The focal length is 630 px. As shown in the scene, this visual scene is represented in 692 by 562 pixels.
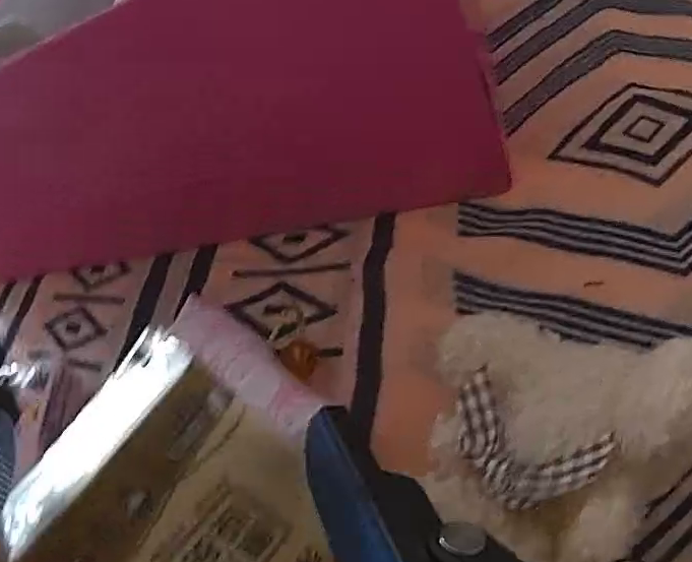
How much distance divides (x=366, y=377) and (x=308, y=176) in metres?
0.070

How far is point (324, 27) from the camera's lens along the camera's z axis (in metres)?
0.160

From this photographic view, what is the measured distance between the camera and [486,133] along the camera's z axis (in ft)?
0.606

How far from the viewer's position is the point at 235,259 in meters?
0.235

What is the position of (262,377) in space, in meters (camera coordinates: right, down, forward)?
(-0.022, 0.025, 0.163)

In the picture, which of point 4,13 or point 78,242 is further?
point 4,13

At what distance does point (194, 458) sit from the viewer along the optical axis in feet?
0.352

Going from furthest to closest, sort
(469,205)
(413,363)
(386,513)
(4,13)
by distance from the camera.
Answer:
(4,13) → (469,205) → (413,363) → (386,513)

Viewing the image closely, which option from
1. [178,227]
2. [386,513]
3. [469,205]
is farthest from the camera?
[178,227]

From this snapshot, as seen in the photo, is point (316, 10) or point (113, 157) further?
point (113, 157)

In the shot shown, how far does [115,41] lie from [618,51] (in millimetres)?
187

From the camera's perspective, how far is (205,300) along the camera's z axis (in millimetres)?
227

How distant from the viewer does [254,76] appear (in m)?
0.176

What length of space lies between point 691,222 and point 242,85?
142 millimetres

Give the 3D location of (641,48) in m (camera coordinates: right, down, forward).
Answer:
(0.122, -0.086, 0.215)

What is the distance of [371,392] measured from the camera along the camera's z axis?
0.178m

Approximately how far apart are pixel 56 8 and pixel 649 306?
16.58 inches

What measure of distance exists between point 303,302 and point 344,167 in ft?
0.152

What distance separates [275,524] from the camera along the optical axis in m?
0.117

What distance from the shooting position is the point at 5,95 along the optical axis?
0.608ft

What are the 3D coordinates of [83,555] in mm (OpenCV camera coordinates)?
(-45, 51, 99)

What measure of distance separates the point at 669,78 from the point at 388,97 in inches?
4.53

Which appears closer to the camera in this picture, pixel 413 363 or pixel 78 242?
pixel 413 363
